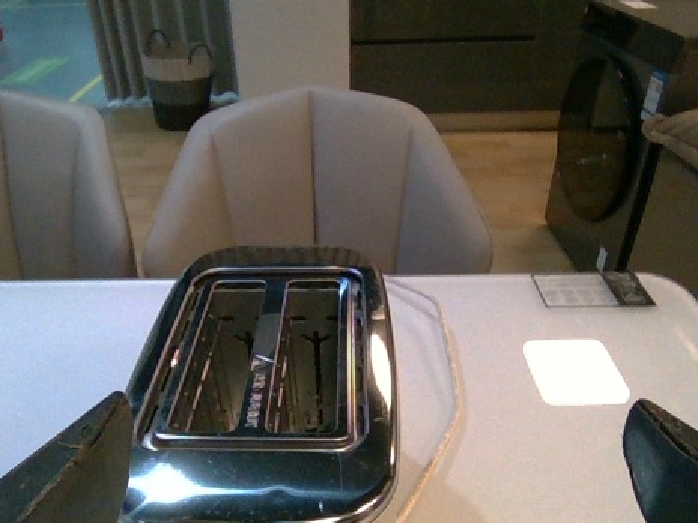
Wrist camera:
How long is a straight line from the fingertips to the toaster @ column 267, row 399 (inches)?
9.5

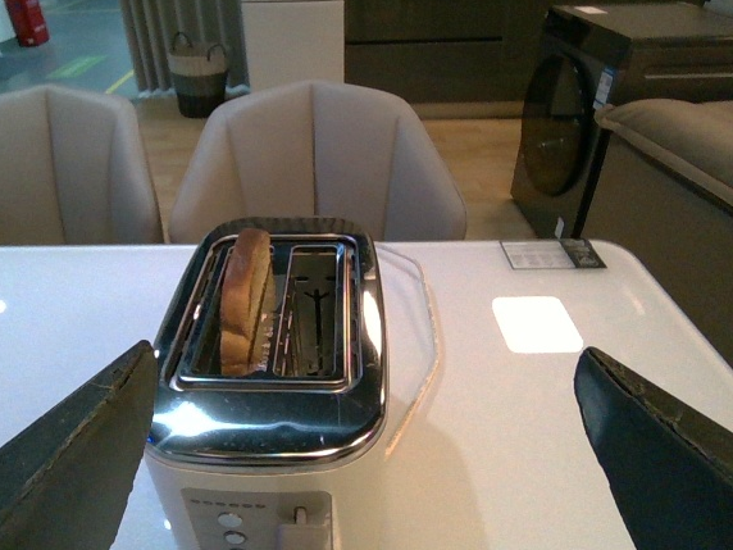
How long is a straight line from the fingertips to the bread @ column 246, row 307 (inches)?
9.2

